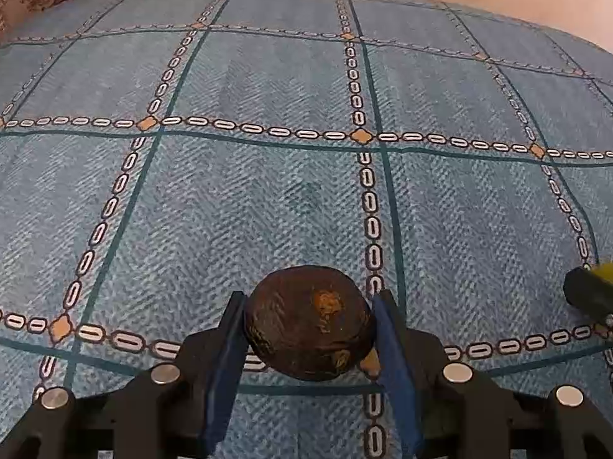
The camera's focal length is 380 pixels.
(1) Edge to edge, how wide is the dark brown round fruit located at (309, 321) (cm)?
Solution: 3.6 centimeters
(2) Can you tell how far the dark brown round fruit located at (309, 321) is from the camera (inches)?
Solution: 4.0 inches
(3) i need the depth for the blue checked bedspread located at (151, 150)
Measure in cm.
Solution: 19.5 centimeters
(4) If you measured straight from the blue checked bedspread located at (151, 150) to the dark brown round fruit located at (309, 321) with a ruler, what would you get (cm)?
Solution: 14.1 centimeters
